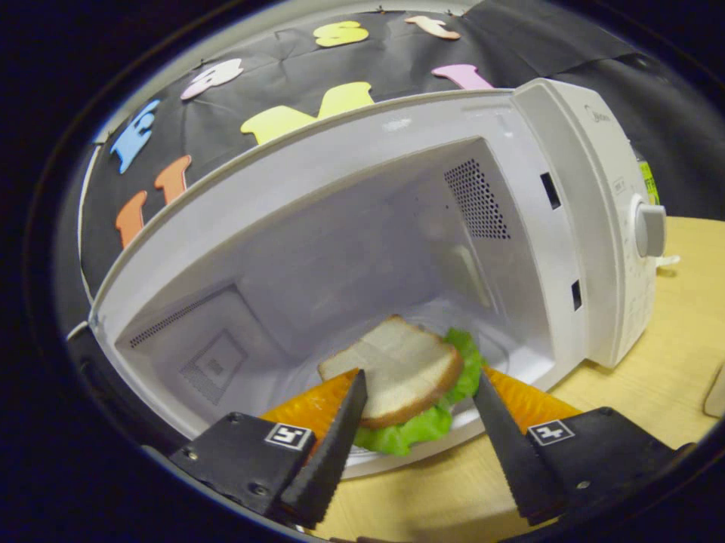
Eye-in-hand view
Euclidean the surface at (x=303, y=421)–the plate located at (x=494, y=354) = 0.166 metres.
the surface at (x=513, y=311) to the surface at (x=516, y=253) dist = 0.064 metres.
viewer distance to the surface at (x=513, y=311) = 0.159 metres.
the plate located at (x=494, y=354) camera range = 0.173 metres.
